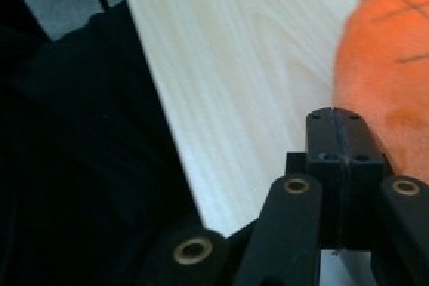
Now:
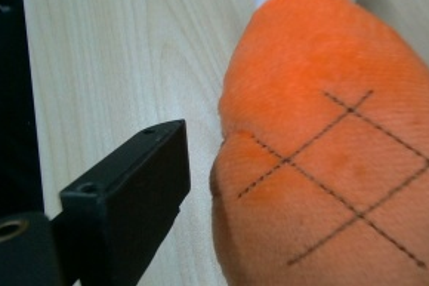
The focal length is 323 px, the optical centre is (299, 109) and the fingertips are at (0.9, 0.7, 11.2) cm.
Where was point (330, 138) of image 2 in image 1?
out of view
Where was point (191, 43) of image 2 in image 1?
[279, 11]
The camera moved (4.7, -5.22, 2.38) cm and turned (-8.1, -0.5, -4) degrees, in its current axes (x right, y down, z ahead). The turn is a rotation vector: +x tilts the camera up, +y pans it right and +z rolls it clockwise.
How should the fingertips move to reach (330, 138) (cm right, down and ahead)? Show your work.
Same point in image 1: out of view, so can't triangulate
Depth ≈ 8.0 cm
Right of the camera = (x - centre x) × depth / focal length = (330 - 299) × 8.0 / 323 = 0.8 cm
Down from the camera = (y - centre y) × depth / focal length = (138 - 109) × 8.0 / 323 = 0.7 cm
From the fingertips = (right, down, depth) - fingertips = (0.8, 0.7, 8.0) - (0.9, 0.7, 11.2) = (-0.1, 0.0, -3.2) cm
Would the fingertips close on that exact spot? maybe
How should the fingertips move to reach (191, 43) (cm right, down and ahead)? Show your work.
Same point in image 1: (279, 11)
Lens distortion: small
Corrected for the turn = (279, 11) rotated by (8.1, 0.5, 4) degrees = (290, -43)
Shift in x = 290 - 191 = 99 px
Pixels from centre = 290 - 299 = -9 px
Depth = (focal length × move right - pixels from centre × move ahead) / shift = (323 × 4.7 - (-9) × 2.38) / 99 = (1518.1 - (-21.42)) / 99 = 1539.52 / 99 = 15.6 cm
Right of the camera = (x - centre x) × depth / focal length = (191 - 299) × 15.6 / 323 = -5.2 cm
Down from the camera = (y - centre y) × depth / focal length = (43 - 109) × 15.6 / 323 = -3.2 cm
From the fingertips = (right, down, depth) - fingertips = (-5.2, -3.2, 15.6) - (0.9, 0.7, 11.2) = (-6.1, -3.9, 4.4) cm
Would the fingertips close on that exact spot? no
